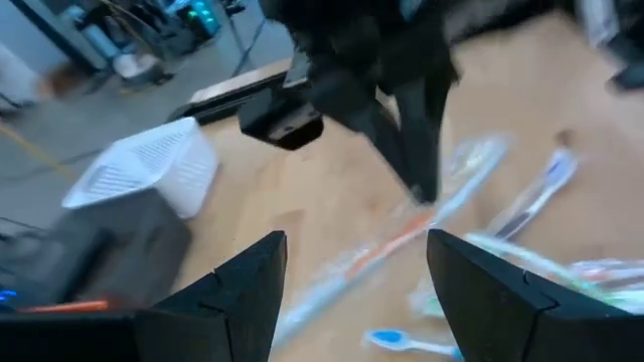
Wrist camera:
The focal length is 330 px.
Lining up with the toothbrush at 392,340 — what's the left/right and up/down move for the gripper in mm? Tell me briefly.
=> Needs 41 mm to the right and 138 mm down to point at the toothbrush at 392,340.
Looking down the gripper's axis, how far ahead of the tips is the toothbrush at 392,340 in mm? Tell me briefly.
=> 93 mm.
